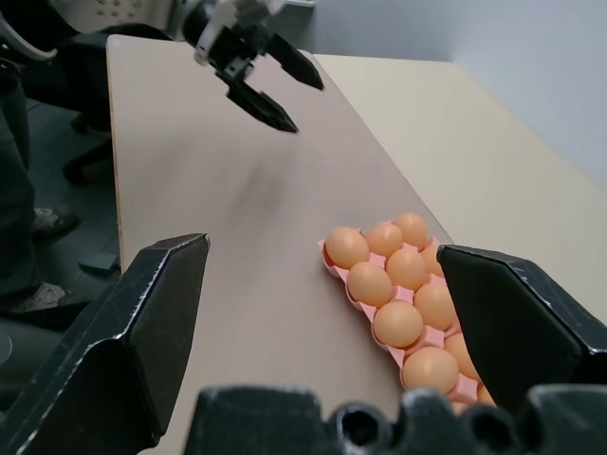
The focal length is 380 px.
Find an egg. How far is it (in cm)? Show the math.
Pixel: (431, 367)
Opposite edges: (403, 365), (457, 372)
Apparent size = √((457 - 403)² + (372 - 365)²) = 54 px
True size ≈ 4.3 cm
Depth = focal length · true size / apparent size = 380 · 4.3 / 54 = 30.3 cm
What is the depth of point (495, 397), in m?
0.077
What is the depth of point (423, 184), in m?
0.550
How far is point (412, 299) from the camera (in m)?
0.356
